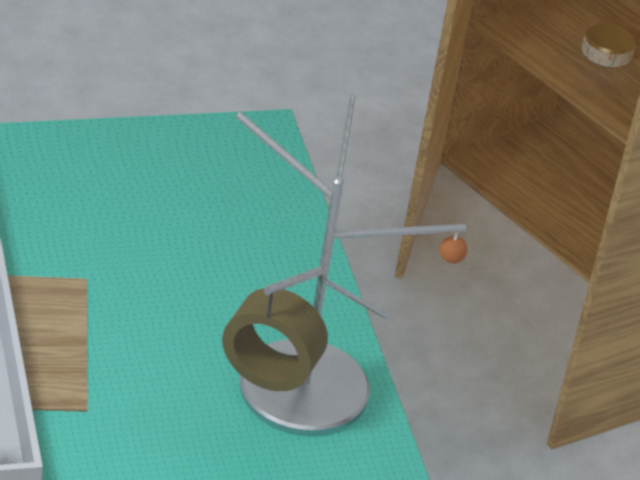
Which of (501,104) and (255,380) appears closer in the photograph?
(255,380)

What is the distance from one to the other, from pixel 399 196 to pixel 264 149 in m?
1.03

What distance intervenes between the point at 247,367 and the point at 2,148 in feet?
1.76

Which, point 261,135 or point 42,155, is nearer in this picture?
point 261,135

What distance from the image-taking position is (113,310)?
8.433 feet

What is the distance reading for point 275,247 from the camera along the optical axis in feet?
8.83

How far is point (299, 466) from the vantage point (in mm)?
2418

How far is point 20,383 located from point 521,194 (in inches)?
65.91

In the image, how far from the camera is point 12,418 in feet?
7.92

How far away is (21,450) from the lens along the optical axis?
93.57 inches

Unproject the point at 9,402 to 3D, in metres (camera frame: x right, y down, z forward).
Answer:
(-0.336, 0.176, 2.433)

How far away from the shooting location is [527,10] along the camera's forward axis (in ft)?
12.41

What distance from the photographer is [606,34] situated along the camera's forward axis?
3.69 m

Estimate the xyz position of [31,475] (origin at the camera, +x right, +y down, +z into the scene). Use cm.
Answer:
(-29.2, 23.8, 227.3)

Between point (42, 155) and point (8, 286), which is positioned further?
point (42, 155)

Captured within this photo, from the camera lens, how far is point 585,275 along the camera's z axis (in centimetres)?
373.0

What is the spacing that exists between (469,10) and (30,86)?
31.89 inches
